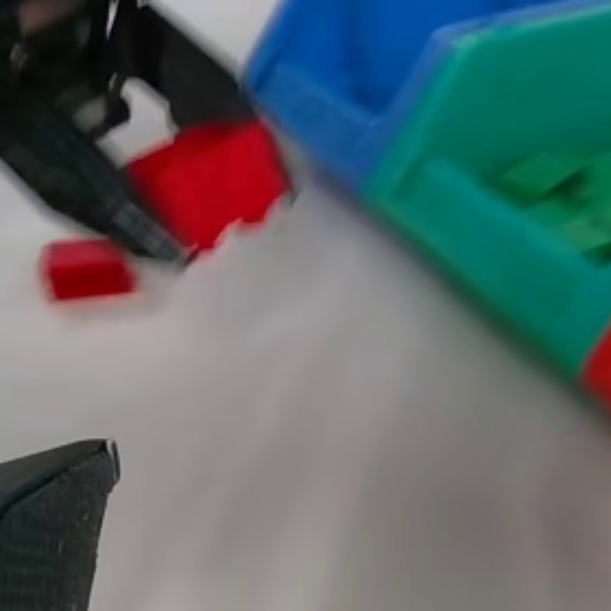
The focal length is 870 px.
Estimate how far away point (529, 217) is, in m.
0.285
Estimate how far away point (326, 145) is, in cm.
33.3
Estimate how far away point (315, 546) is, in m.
0.238
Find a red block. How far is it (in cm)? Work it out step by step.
Location: (219, 177)
Edges: (160, 213), (274, 144)
Apparent size = √((274 − 160)² + (213 − 144)²) = 133 px
Physical size ≈ 3.4 cm
Distance from the camera = focal length × physical size ÷ apparent size = 870 × 3.4 ÷ 133 = 22.2 cm
